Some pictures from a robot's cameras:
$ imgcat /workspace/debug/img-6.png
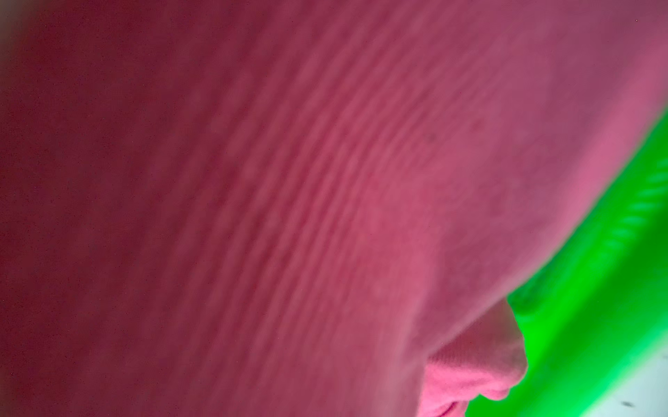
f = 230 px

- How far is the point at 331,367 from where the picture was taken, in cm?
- 6.2 centimetres
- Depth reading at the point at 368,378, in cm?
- 6.8 centimetres
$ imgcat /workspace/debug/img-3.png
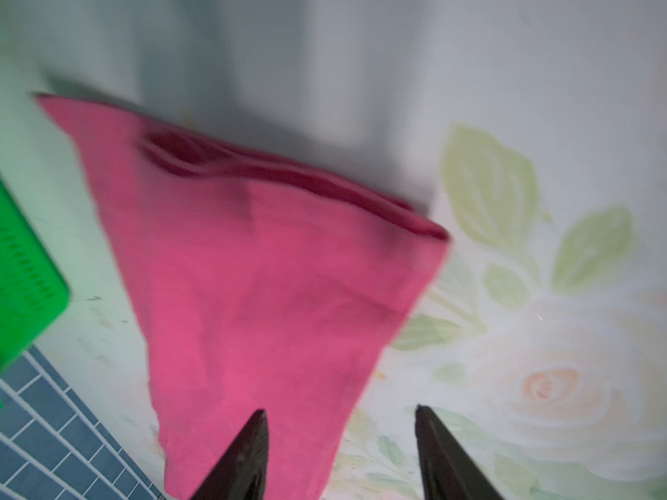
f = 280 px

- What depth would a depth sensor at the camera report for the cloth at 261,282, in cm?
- 16.4 centimetres
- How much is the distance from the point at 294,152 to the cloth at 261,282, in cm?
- 7.2 centimetres
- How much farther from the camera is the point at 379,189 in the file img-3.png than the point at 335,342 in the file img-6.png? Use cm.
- 6.8 centimetres
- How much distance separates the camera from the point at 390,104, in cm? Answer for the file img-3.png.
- 11.3 centimetres
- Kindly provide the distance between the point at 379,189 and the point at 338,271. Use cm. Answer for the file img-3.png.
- 4.5 centimetres
